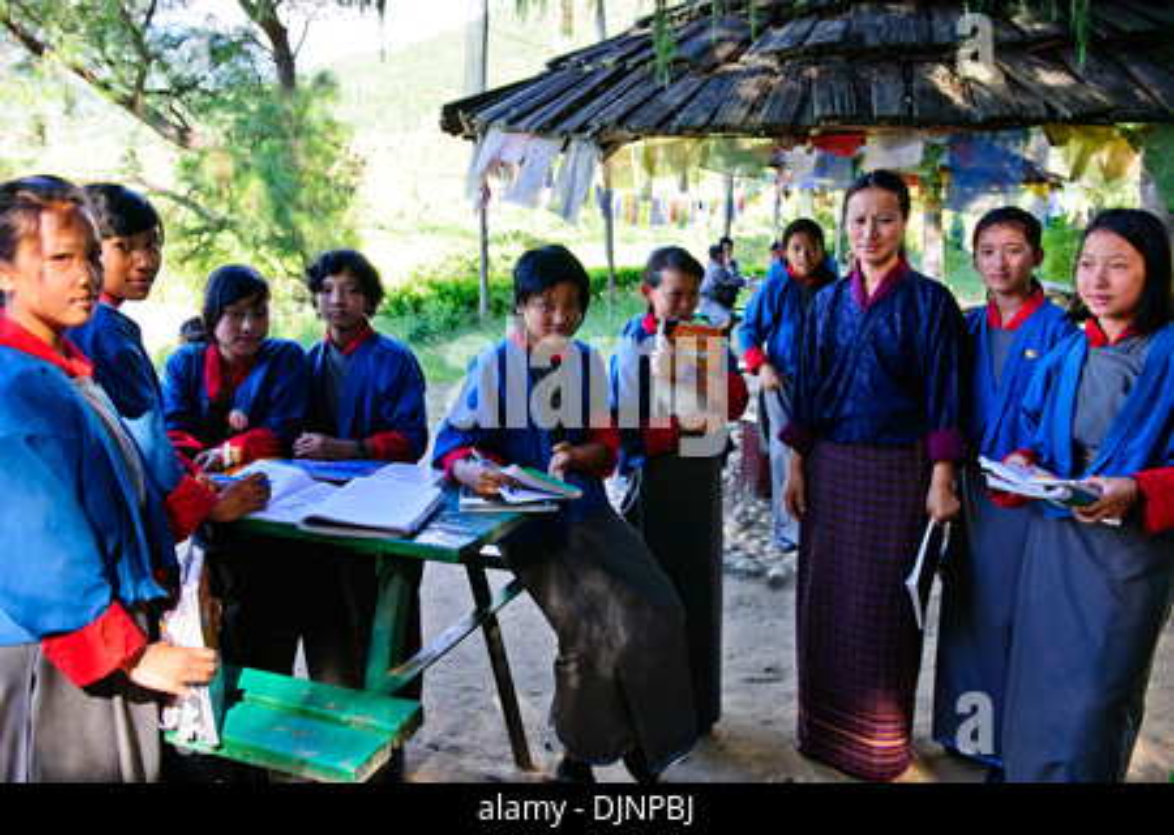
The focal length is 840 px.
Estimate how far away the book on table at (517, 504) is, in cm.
225.0
